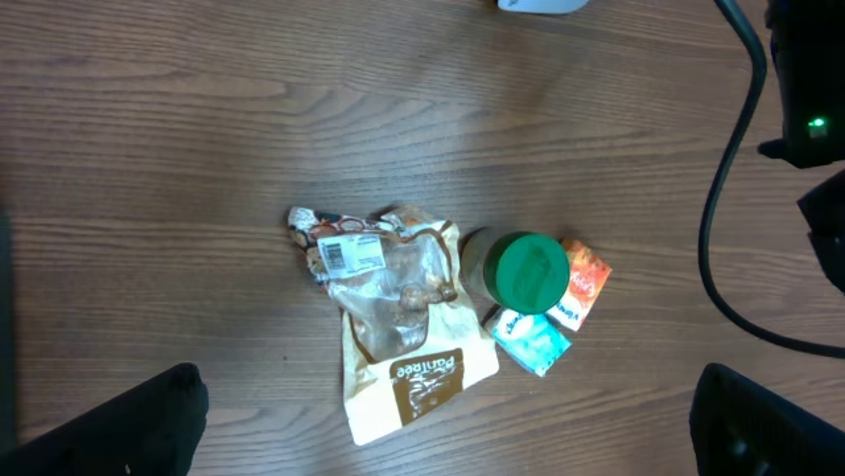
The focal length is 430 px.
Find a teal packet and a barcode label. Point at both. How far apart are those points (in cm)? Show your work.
Teal packet: pixel (532, 341), depth ≈ 40.8 cm
Barcode label: pixel (350, 251), depth ≈ 34.6 cm
Gap in the image plane ≈ 18.4 cm
Depth gap = 40.8 − 34.6 = 6.2 cm
Distance = √(gap in the image plane² + depth gap²) = √(18.4² + 6.2²) = 19.4 cm
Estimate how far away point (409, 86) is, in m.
0.388
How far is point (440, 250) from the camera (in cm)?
37.6
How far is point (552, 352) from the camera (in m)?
0.413
